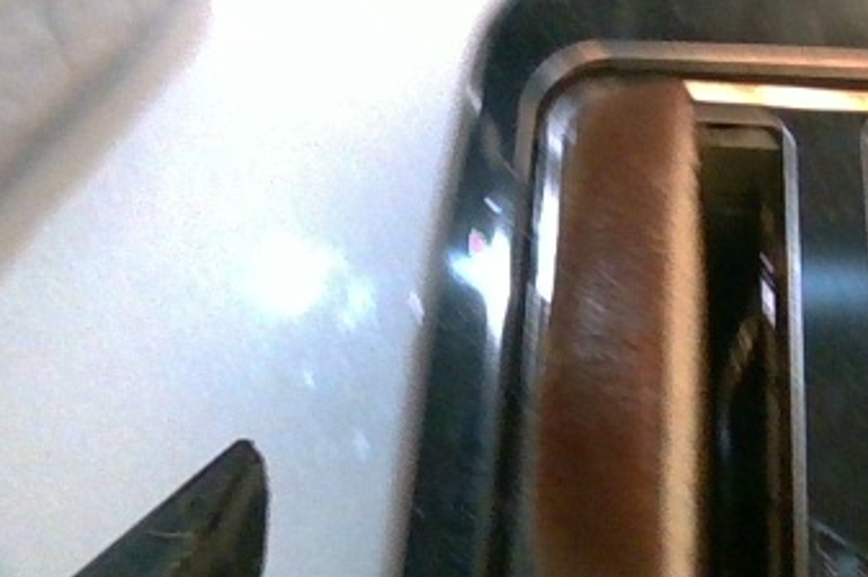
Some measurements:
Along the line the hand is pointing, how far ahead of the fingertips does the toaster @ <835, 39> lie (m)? In the gripper's forward direction, the gap from the tips to the toaster @ <835, 39> measures 0.128 m.
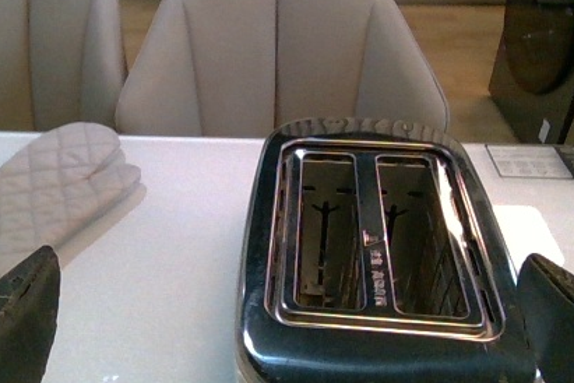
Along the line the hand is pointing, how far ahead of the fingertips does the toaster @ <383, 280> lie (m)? In the gripper's forward direction, the gap from the tips to the toaster @ <383, 280> measures 0.150 m.
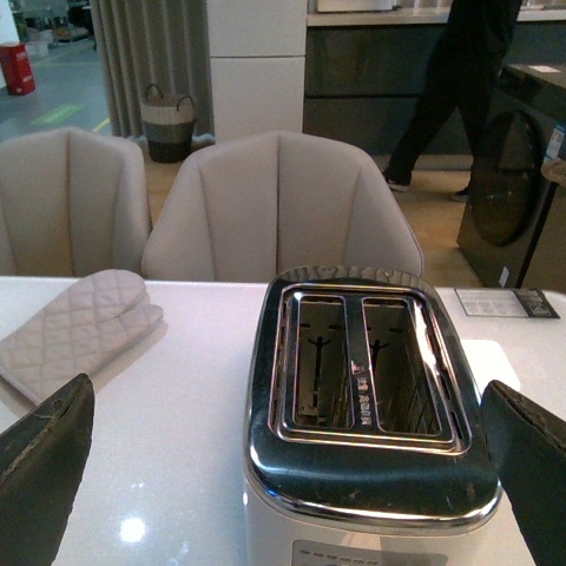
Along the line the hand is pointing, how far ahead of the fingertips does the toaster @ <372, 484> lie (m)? In the gripper's forward direction, the gap from the tips to the toaster @ <372, 484> measures 0.092 m.
